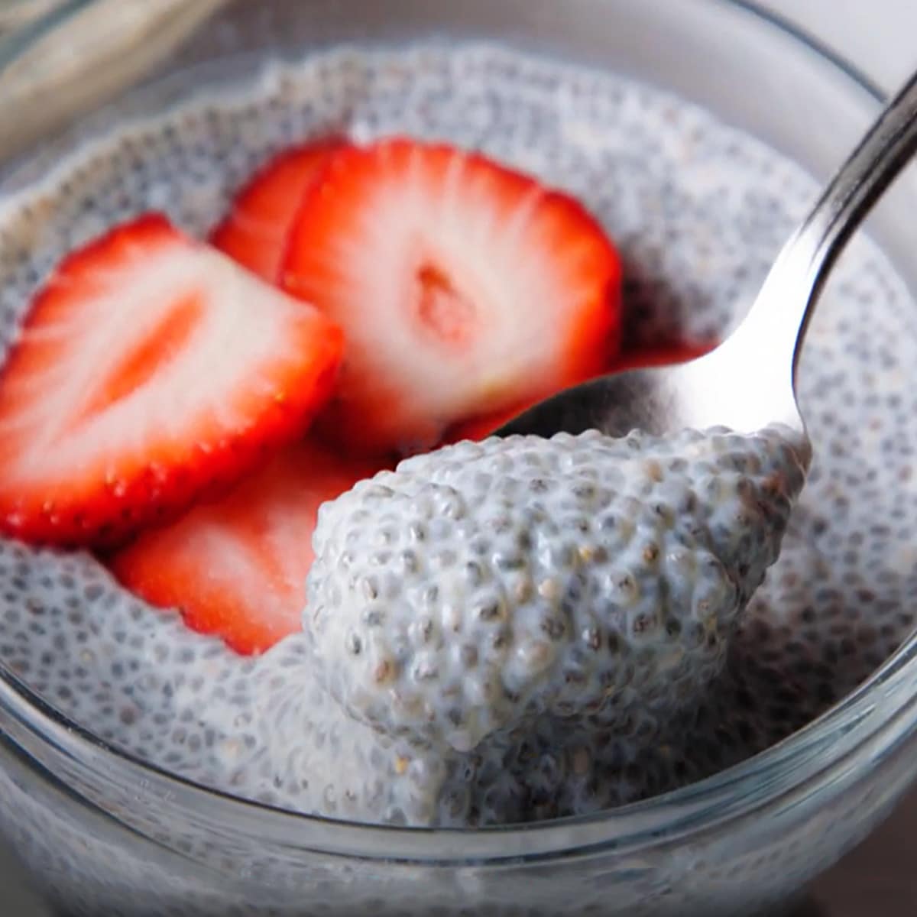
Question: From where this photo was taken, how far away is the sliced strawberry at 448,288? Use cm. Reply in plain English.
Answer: That's 18.4 cm.

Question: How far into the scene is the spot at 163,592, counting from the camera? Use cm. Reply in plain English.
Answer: Roughly 16.7 cm from the viewpoint.

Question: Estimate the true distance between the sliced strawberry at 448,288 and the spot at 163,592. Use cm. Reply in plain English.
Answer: Roughly 3.7 cm in a straight line.

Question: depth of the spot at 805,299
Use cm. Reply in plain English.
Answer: Looks like 17.0 cm.

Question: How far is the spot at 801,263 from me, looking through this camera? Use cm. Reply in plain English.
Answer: It's roughly 17.1 cm from the lens.

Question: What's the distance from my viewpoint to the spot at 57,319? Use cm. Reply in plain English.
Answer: Estimated at 18.0 cm.

